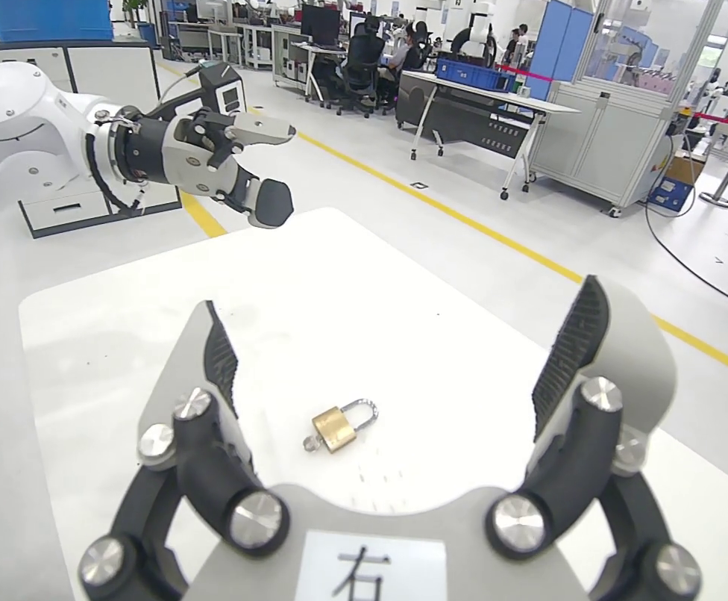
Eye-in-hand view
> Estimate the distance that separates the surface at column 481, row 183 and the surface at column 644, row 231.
1.30 m
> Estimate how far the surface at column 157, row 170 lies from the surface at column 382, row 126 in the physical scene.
4.36 m
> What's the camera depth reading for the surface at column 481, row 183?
2.98 m
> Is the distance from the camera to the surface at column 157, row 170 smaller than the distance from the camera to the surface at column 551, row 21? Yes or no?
yes
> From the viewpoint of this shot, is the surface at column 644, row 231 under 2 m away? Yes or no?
no
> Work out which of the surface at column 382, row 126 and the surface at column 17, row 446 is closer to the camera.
the surface at column 17, row 446
